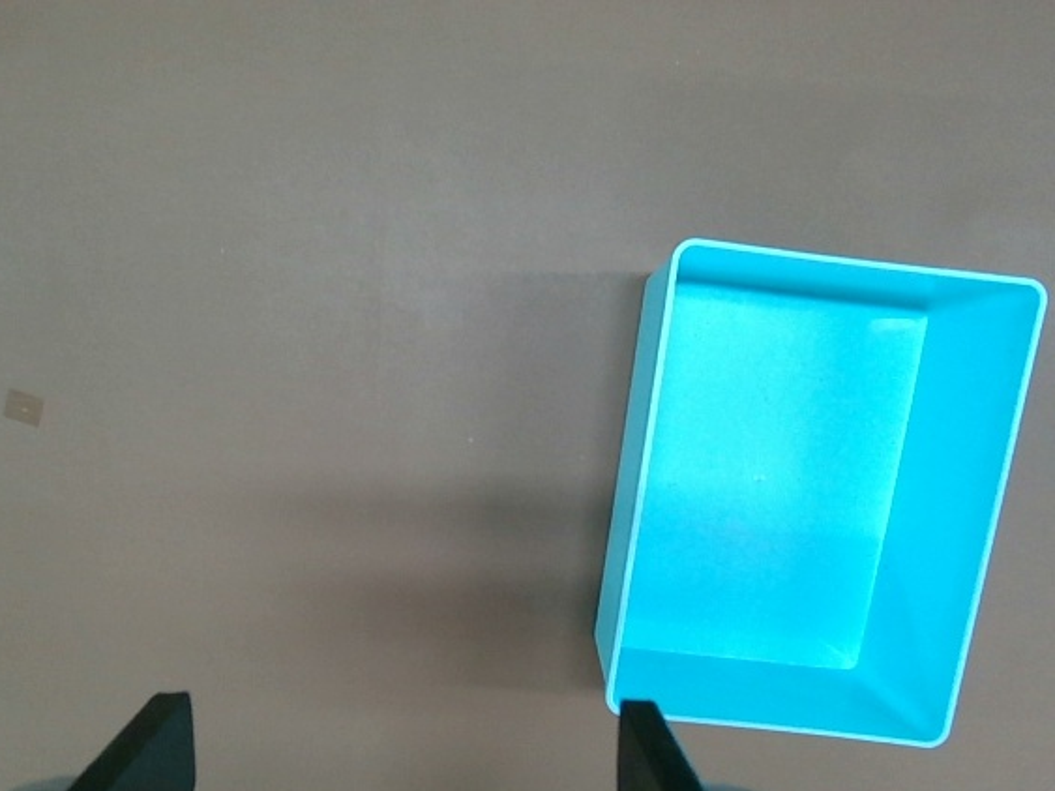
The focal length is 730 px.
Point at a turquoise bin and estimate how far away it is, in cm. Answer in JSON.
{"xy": [823, 413], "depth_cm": 55.4}
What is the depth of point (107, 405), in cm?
55.7
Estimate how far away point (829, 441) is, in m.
0.56
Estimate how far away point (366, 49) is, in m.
0.52
